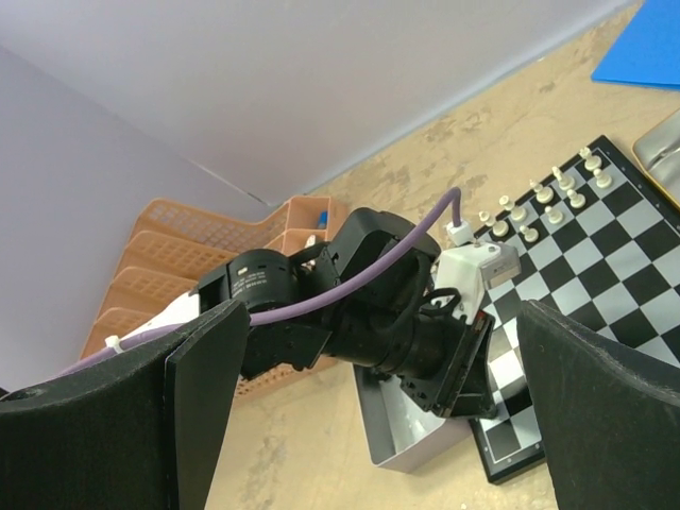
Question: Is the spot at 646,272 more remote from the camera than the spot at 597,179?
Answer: No.

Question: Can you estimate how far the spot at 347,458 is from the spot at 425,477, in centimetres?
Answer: It comes to 13.6 centimeters.

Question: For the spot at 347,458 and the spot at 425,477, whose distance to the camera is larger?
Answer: The farther one is the spot at 347,458.

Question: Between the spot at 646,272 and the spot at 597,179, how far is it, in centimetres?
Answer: 12.3 centimeters or so.

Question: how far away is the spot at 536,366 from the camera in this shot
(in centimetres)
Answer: I'd say 12.5 centimeters.

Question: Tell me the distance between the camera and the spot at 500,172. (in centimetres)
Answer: About 61.9 centimeters from the camera.

